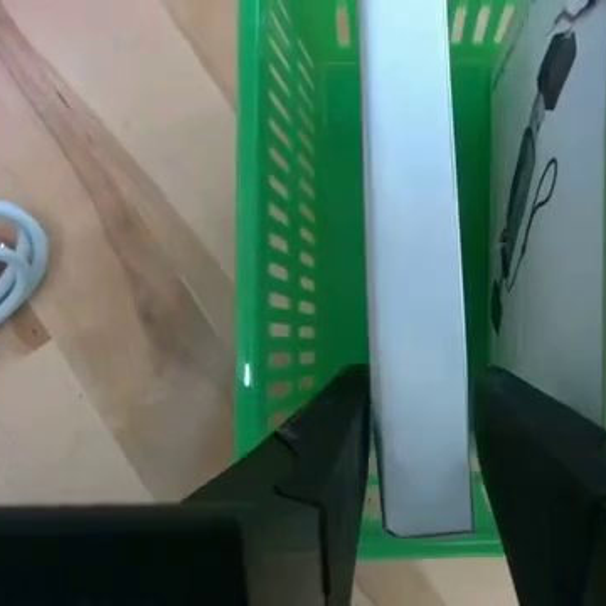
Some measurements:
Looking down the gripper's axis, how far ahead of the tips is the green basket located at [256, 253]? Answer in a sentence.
Looking down the gripper's axis, the fingertips are behind the green basket located at [256, 253] by 1.9 cm.
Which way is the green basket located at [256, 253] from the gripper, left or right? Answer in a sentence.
In the photo, the green basket located at [256, 253] is found to the left of the gripper.
